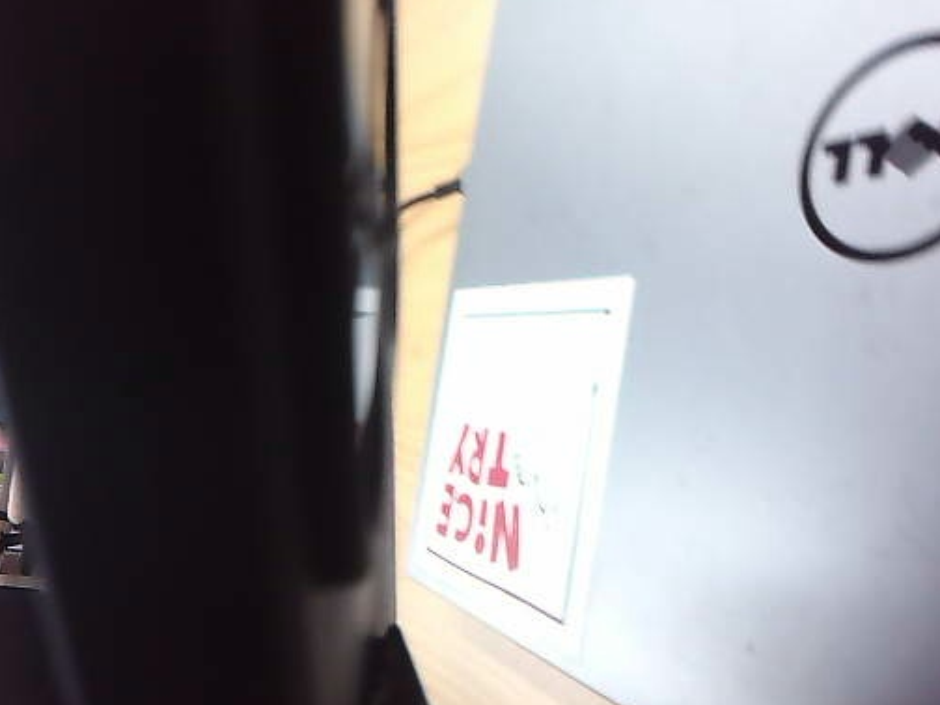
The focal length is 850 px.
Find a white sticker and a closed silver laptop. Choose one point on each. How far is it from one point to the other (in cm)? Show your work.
White sticker: at (523, 459), depth ≈ 23.0 cm
Closed silver laptop: at (784, 448), depth ≈ 15.5 cm
Difference in the image plane ≈ 4.1 cm
Depth difference = 23.0 - 15.5 = 7.5 cm
Straight-line distance = sqrt(difference in the image plane^2 + depth difference^2) = sqrt(4.1^2 + 7.5^2) = 8.5 cm
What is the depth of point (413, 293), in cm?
37.0
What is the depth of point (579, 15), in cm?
24.6
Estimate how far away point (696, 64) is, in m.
0.196
